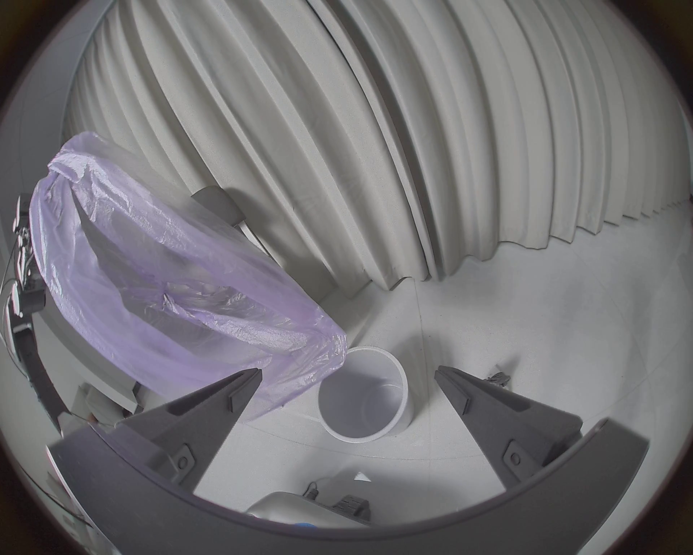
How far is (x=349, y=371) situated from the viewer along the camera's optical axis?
19.69 inches

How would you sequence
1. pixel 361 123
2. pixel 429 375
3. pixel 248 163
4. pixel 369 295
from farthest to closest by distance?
pixel 369 295 > pixel 248 163 > pixel 429 375 > pixel 361 123

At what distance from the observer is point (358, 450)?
447mm

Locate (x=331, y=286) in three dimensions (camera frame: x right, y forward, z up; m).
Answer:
(-0.088, 1.066, -0.046)

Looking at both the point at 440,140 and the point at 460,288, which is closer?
the point at 440,140

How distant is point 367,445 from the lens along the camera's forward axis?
45.1 cm

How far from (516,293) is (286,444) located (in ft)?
3.436

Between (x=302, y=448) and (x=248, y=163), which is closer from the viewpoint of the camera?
(x=302, y=448)

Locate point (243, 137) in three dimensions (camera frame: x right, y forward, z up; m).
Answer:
(-0.357, 0.500, 0.488)

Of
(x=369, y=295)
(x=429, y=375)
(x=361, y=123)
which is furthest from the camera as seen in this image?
(x=369, y=295)

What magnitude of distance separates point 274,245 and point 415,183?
64.5 centimetres

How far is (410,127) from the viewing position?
43.2cm

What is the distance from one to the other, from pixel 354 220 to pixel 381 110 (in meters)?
0.367

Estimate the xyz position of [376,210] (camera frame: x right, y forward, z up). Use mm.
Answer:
(116, 689, 260)

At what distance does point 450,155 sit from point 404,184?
0.693ft

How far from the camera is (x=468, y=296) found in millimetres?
669

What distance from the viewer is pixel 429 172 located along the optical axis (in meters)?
0.512

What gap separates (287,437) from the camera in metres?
0.560

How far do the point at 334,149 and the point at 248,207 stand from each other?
43.4 cm

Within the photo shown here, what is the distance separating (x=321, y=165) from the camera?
0.567m

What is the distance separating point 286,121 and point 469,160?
2.128ft

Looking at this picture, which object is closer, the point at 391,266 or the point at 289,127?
the point at 289,127

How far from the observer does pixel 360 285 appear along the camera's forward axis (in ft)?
3.192
